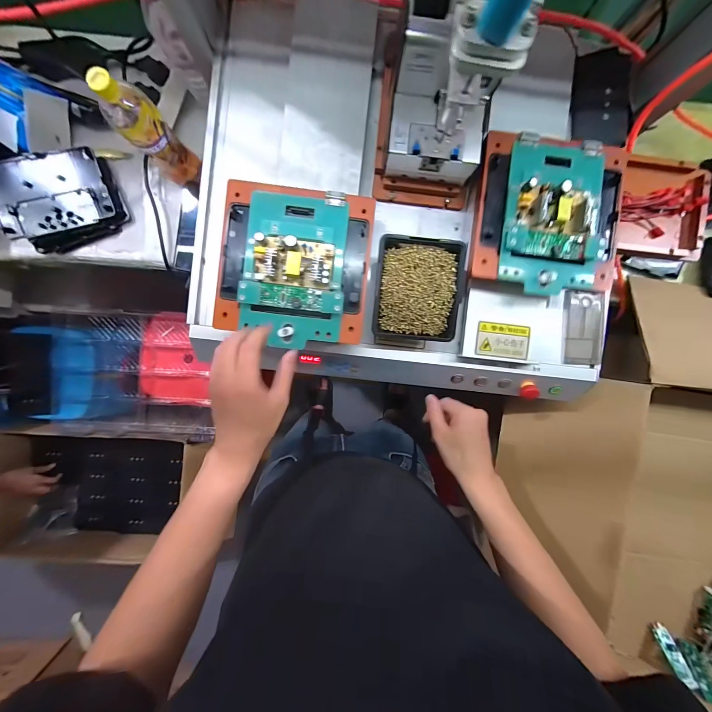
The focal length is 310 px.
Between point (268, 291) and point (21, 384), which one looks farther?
point (21, 384)

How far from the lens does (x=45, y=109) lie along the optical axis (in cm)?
53.1

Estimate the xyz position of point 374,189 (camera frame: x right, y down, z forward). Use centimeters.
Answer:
(2.8, -25.5, 47.8)

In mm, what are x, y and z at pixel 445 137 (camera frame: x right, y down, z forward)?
(117, -285, 407)

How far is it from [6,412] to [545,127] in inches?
56.99

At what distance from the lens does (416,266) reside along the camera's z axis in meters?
0.434

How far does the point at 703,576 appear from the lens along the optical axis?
2.183ft

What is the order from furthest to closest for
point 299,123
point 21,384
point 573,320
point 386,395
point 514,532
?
1. point 386,395
2. point 21,384
3. point 573,320
4. point 299,123
5. point 514,532

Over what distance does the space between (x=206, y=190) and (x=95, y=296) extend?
771mm

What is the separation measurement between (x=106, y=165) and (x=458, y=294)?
2.275 ft

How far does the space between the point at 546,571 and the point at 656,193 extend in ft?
1.896

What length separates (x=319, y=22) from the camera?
0.453m

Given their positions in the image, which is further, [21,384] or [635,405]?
[21,384]

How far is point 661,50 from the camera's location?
457 mm

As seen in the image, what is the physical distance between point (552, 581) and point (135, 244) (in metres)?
0.864

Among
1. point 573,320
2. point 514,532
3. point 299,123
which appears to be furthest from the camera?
point 573,320

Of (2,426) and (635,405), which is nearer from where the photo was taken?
(635,405)

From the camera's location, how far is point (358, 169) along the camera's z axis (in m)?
0.457

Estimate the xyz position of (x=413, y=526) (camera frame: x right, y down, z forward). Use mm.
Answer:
(61, 181, 332)

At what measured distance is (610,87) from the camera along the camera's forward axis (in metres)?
0.468

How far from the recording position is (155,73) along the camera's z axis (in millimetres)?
556

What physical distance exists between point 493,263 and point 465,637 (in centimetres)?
41.5

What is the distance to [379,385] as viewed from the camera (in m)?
1.370
